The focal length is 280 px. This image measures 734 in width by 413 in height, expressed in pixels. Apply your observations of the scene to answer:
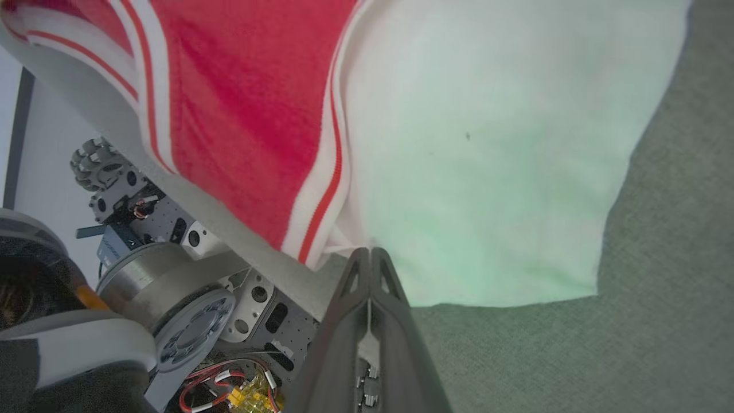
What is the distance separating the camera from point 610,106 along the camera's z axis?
9.0 cm

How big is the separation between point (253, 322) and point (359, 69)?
379 millimetres

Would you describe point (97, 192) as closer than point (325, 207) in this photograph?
No

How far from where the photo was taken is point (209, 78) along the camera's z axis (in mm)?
127

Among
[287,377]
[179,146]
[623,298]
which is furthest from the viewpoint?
[287,377]

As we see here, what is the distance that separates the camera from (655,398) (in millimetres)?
103

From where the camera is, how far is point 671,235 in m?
0.095

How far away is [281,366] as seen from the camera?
389 mm

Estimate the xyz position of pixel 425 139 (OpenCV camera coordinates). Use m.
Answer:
(0.021, -0.033, 0.105)

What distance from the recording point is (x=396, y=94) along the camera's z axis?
104 millimetres

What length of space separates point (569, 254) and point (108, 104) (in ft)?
0.916

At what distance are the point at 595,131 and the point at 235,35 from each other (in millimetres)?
145

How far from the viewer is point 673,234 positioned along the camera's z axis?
0.311 ft

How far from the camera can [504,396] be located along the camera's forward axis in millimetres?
120

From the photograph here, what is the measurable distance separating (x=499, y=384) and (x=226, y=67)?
18.3 centimetres

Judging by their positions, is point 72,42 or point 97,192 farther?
point 97,192

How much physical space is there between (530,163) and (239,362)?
1.498 ft

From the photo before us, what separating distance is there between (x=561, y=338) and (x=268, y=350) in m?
0.380

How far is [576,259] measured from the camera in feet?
0.335

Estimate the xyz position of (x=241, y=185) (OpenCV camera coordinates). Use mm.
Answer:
(-59, -20, 130)

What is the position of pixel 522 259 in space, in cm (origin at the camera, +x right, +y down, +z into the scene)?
(5.8, 1.2, 10.6)

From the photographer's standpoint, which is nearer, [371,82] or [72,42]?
[371,82]

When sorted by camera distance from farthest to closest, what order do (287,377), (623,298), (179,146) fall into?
1. (287,377)
2. (179,146)
3. (623,298)
